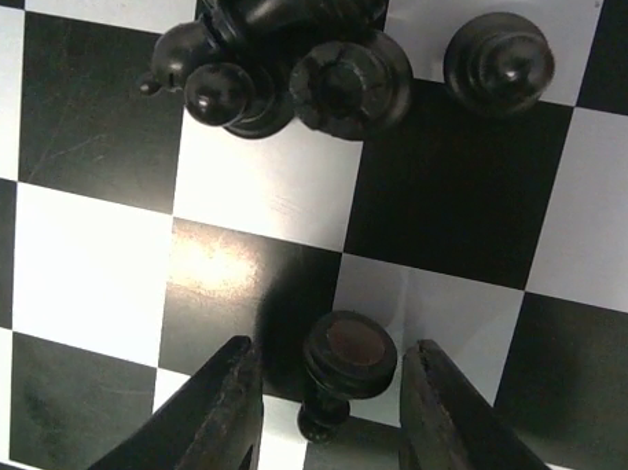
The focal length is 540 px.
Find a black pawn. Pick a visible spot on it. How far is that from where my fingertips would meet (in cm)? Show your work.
Where the fingertips would meet: at (339, 360), depth ≈ 9.6 cm
Black pawn: at (351, 357), depth ≈ 8.6 cm
Forward = object depth - fingertip depth = 8.6 - 9.6 = -1.0 cm
Right of the fingertips ≈ 0.2 cm
Down from the fingertips ≈ -0.4 cm
Total distance = √(forward² + right² + down²) = √((-1.0)² + 0.2² + (-0.4)²) = 1.1 cm
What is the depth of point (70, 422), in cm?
11.1
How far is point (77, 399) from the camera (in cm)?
10.9
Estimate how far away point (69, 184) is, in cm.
10.0
